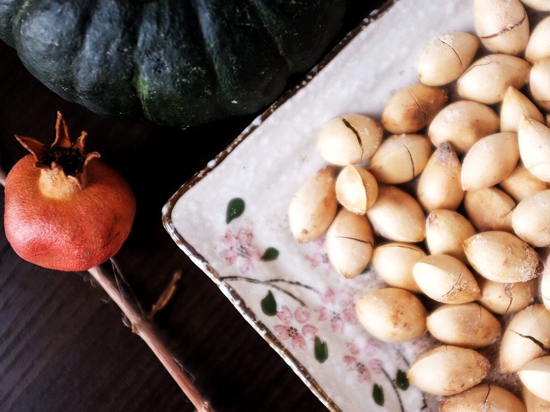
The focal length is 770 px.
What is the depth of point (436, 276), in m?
0.24
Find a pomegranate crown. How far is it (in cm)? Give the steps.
Location: (61, 154)
Edge pixels: (15, 135), (86, 167)
Size in pixels = √((86 - 15)² + (167 - 135)²) = 78 px
True size ≈ 2.4 cm
Depth = focal length · true size / size in pixels = 770 · 2.4 / 78 = 23.7 cm
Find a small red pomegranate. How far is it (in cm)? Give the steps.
Location: (66, 204)
Edge pixels: (33, 138), (92, 267)
Size in pixels = √((92 - 33)² + (267 - 138)²) = 142 px
True size ≈ 4.4 cm
Depth = focal length · true size / size in pixels = 770 · 4.4 / 142 = 23.9 cm
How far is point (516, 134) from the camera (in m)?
0.24
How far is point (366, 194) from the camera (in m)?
0.24
